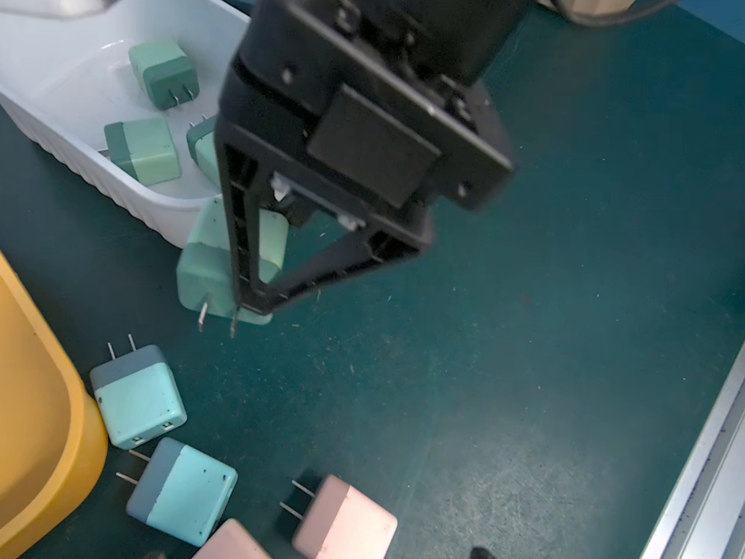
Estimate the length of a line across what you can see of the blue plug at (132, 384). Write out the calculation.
Physical size ≈ 4.7 cm
Endpoints: (122, 356), (153, 437)
Size in pixels = √((153 - 122)² + (437 - 356)²) = 87 px
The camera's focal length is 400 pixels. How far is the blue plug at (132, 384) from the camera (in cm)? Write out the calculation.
Depth = focal length × physical size / size in pixels = 400 × 4.7 / 87 = 21.6 cm
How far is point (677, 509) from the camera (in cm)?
25.0
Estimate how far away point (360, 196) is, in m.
0.096
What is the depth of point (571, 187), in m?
0.339
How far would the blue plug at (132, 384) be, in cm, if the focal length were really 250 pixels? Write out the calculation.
Depth = focal length × physical size / size in pixels = 250 × 4.7 / 87 = 13.5 cm
